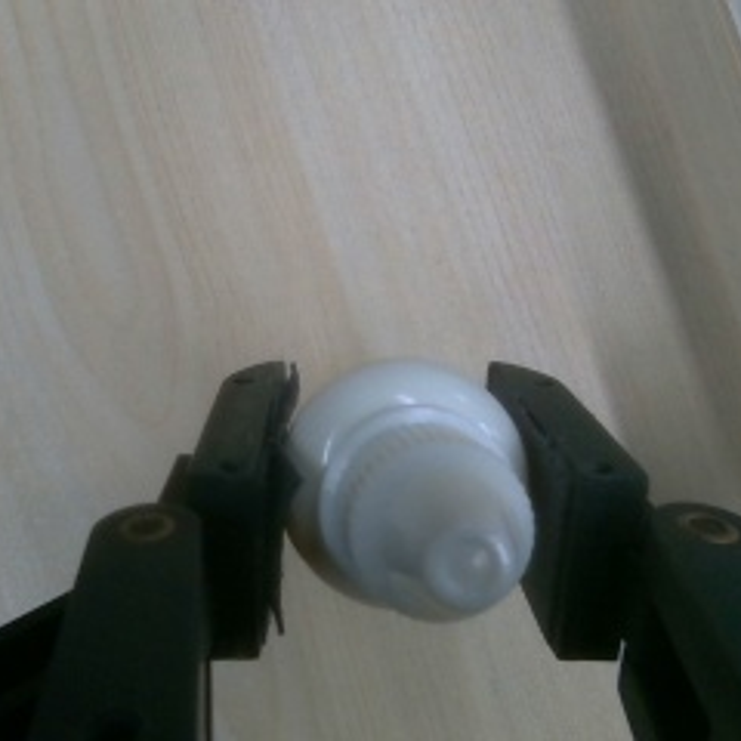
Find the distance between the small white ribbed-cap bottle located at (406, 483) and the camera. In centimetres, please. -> Around 7.4 centimetres.
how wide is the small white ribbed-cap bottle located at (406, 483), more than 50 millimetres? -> No.
